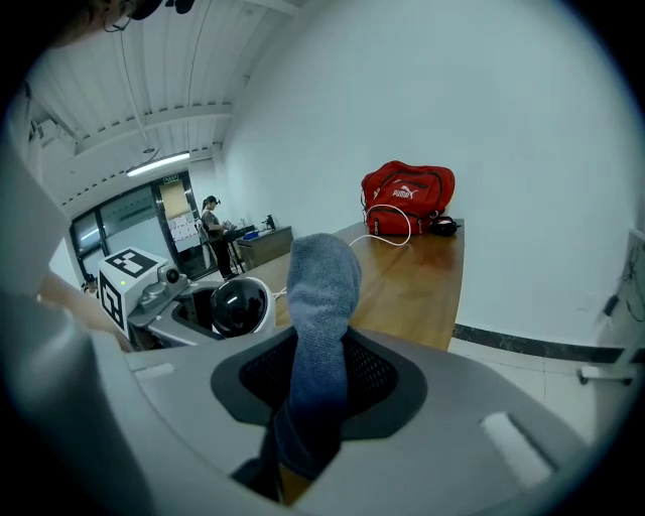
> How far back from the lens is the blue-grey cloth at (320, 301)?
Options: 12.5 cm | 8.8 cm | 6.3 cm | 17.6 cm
8.8 cm
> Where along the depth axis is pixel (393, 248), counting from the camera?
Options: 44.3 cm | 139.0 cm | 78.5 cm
44.3 cm
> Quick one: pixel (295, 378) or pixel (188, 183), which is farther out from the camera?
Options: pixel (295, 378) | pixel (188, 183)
pixel (188, 183)
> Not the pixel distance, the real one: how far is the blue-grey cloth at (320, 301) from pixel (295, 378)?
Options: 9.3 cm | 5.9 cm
5.9 cm
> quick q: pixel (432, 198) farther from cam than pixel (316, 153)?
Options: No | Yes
No
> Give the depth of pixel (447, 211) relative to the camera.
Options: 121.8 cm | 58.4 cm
58.4 cm
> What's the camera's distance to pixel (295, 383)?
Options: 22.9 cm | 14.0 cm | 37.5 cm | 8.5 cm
8.5 cm
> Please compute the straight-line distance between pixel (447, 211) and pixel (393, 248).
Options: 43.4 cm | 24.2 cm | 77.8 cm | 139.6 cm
43.4 cm
